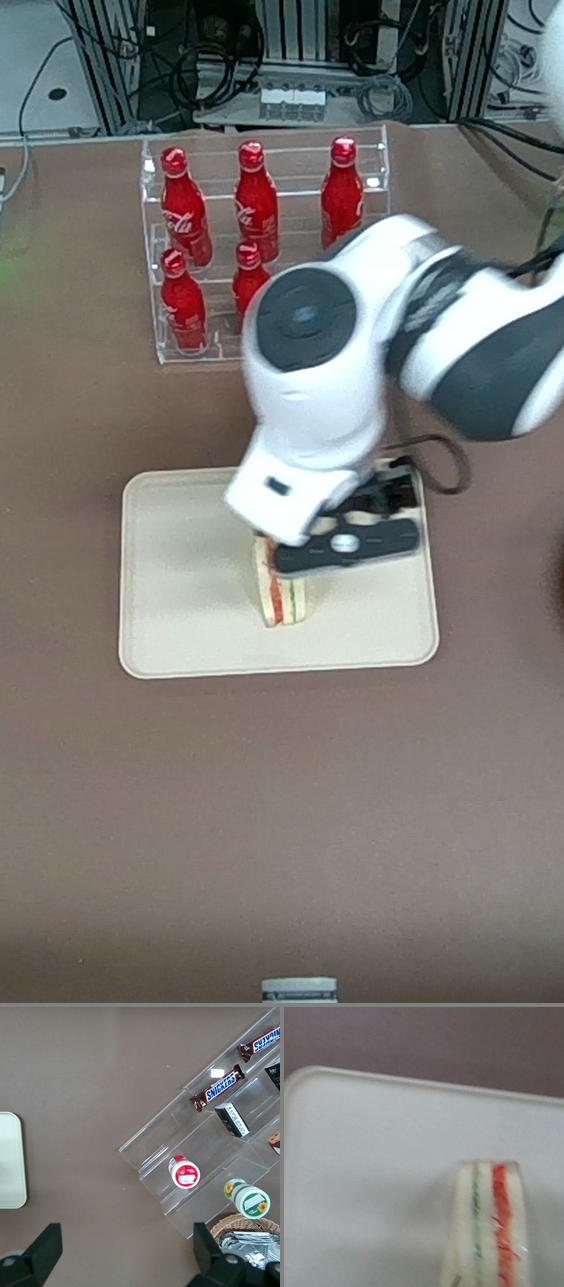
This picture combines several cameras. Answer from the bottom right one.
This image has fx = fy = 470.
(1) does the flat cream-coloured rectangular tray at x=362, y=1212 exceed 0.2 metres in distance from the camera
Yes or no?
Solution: yes
